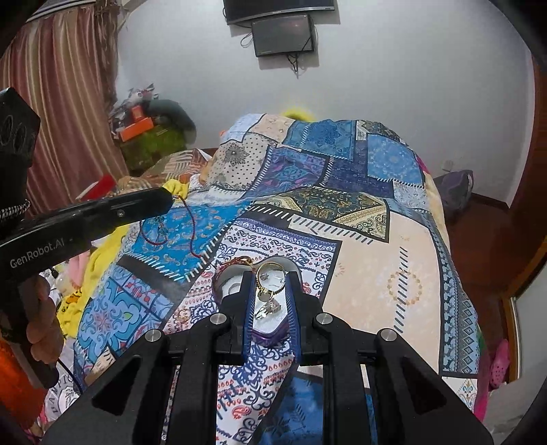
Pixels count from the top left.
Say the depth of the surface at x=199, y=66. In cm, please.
~126.8 cm

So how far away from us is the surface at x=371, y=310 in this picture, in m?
~0.216 m

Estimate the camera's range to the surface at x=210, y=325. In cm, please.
~7.3 cm

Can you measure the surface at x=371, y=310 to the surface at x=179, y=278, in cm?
~25.7 cm

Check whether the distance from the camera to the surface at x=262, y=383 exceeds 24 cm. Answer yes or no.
no

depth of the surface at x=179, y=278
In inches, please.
~10.9 in

